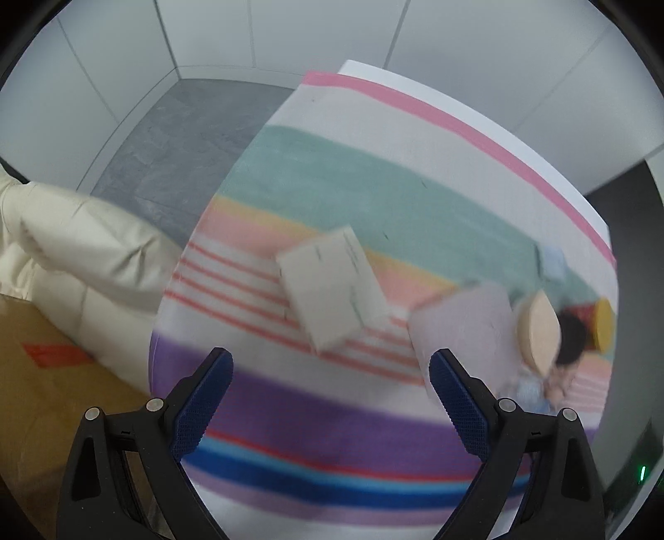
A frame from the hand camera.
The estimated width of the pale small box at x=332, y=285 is 6 cm.
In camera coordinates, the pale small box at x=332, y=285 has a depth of 16 cm.
